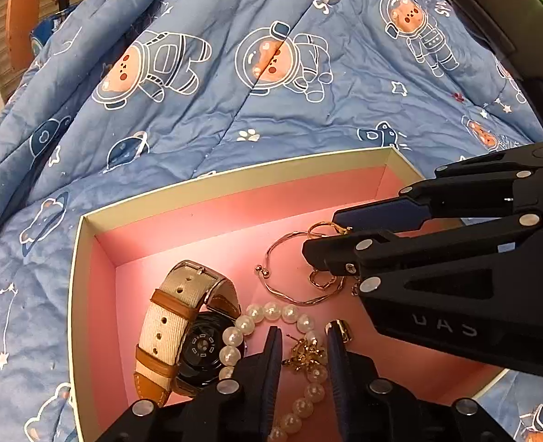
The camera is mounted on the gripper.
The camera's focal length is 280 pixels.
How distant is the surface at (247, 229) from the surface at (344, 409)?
0.134 m
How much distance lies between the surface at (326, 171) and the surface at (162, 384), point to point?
It's about 0.145 m.
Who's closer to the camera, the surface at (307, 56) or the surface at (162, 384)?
The surface at (162, 384) sits closer.
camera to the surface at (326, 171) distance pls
I'd say 0.172 m.
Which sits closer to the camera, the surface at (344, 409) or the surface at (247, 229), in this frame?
That would be the surface at (344, 409).
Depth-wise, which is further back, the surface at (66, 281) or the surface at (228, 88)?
The surface at (228, 88) lies farther out.
